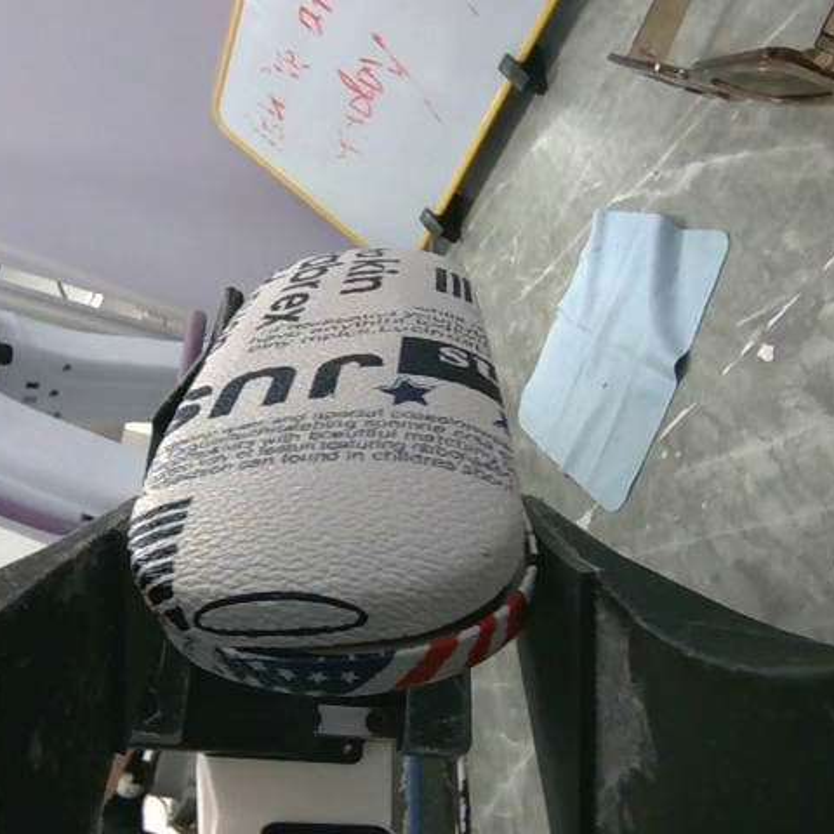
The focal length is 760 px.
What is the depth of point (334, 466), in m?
0.108
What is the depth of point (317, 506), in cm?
10.4
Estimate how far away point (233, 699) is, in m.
0.217
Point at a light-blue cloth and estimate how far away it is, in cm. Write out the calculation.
Pixel: (602, 386)
Endpoints: (566, 472), (668, 220)
Size in pixels = √((668 - 566)² + (472 - 220)²) = 272 px
Actual size ≈ 13.2 cm
Depth = focal length × actual size / size in pixels = 760 × 13.2 / 272 = 36.9 cm
